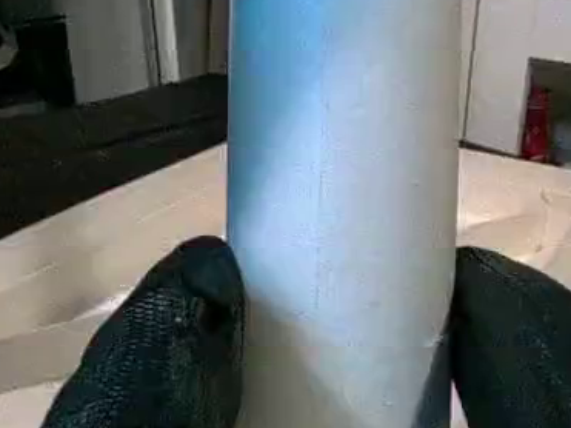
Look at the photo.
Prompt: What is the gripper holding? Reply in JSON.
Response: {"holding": "white cylinder"}

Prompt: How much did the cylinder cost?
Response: Can't tell from the photo

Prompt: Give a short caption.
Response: Upright cylinder between two black gripper fingers

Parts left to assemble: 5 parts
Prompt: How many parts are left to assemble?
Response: 5 parts

Prompt: Range to the spot at (370, 33)?
Response: 0.095 m

Prompt: What's the depth to the spot at (242, 43)?
Response: 0.105 m

Prompt: distance from camera to the leg at (333, 214)?
Response: 0.095 m

